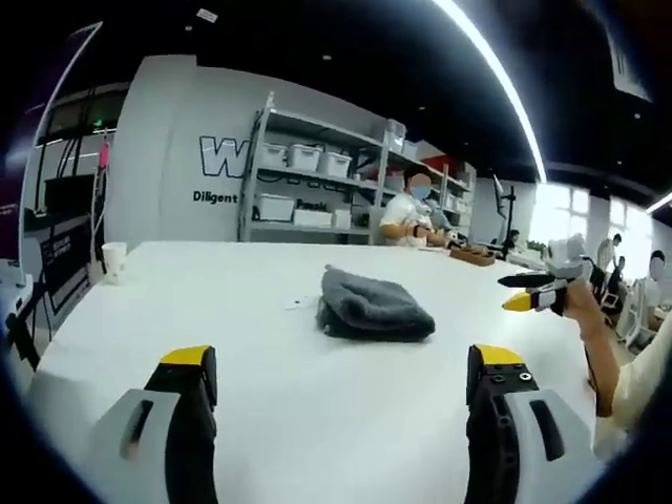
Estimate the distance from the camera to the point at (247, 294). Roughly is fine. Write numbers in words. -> Forty-four centimetres.
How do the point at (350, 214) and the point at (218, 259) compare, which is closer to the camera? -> The point at (218, 259).
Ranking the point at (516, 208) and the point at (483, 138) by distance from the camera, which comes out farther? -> The point at (516, 208).
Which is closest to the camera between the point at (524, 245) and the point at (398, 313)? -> The point at (398, 313).
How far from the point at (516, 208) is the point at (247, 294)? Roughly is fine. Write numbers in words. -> Six hundred sixty-two centimetres.
